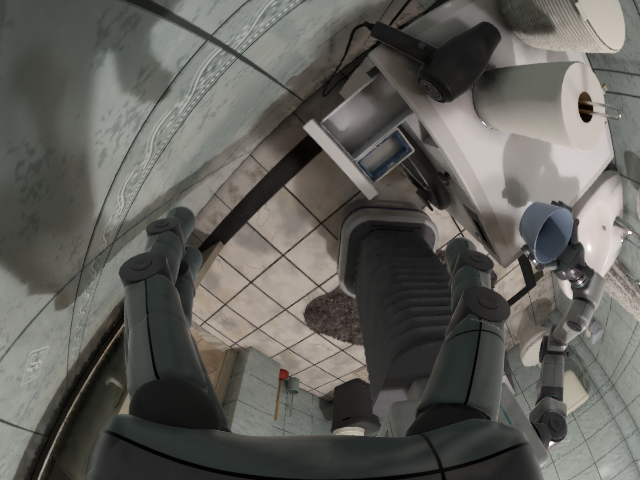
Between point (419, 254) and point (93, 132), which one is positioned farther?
point (419, 254)

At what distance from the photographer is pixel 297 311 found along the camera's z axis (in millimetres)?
1696

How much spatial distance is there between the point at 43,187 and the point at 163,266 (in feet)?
0.452

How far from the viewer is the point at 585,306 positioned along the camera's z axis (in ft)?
1.097

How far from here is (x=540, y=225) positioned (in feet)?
1.122

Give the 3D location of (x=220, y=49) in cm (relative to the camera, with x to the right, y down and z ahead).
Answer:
(-8.7, -16.6, 17.0)

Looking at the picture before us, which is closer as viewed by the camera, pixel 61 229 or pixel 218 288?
pixel 61 229

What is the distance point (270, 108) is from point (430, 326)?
70.2 centimetres

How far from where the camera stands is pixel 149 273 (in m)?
0.065

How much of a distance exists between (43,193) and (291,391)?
2.397 m

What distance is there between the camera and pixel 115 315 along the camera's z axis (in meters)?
0.917

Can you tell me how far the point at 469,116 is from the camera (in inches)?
15.05

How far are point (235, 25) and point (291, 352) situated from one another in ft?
6.784

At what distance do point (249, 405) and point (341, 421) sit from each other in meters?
0.824

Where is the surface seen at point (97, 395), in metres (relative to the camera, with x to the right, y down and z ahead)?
(-0.920, 0.643, 0.639)

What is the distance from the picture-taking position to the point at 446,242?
1.443 meters

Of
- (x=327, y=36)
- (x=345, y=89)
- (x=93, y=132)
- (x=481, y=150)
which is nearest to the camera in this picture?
(x=93, y=132)

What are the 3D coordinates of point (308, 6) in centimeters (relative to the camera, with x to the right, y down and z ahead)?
(-1.3, -25.9, 20.3)

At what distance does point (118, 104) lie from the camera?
11.8 centimetres

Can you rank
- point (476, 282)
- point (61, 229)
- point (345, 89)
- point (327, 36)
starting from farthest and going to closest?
point (345, 89) → point (327, 36) → point (61, 229) → point (476, 282)

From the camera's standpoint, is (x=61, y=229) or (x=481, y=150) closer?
(x=61, y=229)

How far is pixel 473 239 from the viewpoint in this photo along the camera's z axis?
1.431 metres

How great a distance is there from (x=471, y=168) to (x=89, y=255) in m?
0.648
